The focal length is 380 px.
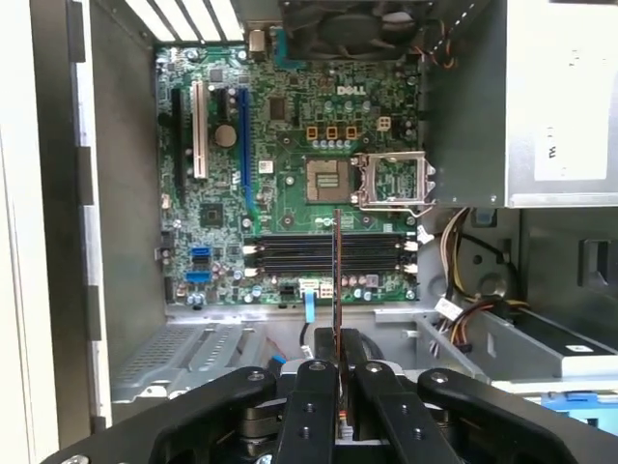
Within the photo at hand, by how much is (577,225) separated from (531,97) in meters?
0.124

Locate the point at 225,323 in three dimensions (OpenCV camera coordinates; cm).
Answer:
(-8.3, 8.6, 37.6)

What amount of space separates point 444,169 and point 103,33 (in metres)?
0.280

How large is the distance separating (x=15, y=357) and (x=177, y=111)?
29.7 cm

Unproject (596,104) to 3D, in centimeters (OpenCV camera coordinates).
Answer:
(16.9, -7.7, 22.2)

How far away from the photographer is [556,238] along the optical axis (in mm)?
319

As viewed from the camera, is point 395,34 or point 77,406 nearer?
point 77,406

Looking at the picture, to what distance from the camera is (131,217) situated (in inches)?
12.09

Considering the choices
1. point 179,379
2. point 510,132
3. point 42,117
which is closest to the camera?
point 42,117

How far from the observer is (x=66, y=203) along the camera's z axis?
20.5 centimetres

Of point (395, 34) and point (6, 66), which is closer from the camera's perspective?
point (395, 34)

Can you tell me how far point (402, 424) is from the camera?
0.267ft

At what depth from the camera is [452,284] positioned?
1.224 feet

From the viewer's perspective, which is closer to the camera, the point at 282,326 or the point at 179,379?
the point at 179,379

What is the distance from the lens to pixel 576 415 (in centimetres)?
22.6

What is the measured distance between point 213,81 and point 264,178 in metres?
0.100

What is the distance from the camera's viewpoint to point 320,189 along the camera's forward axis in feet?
1.191

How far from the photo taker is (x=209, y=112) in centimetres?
35.5

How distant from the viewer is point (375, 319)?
390 millimetres

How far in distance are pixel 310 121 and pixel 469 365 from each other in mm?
246

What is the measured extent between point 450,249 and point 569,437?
30.6 cm

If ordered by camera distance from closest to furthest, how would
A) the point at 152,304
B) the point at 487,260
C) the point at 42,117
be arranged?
the point at 42,117, the point at 152,304, the point at 487,260

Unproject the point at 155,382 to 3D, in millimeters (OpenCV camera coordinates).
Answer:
(-100, 94, 246)
